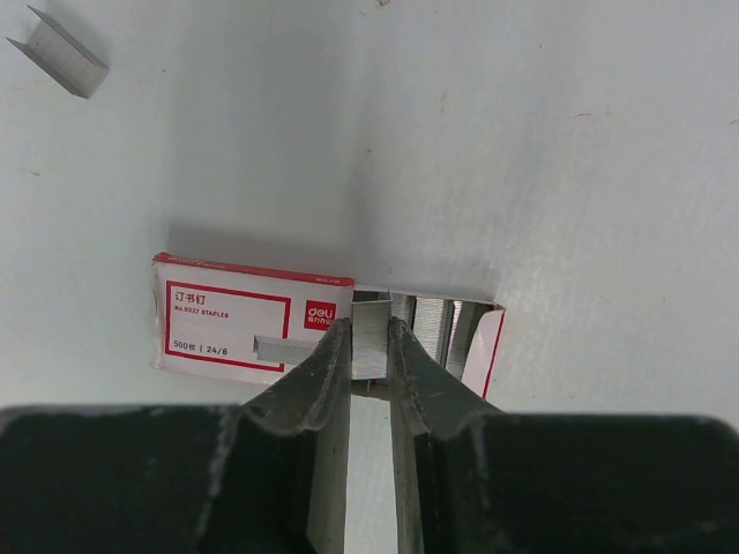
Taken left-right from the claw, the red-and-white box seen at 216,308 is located 0.05 m left.
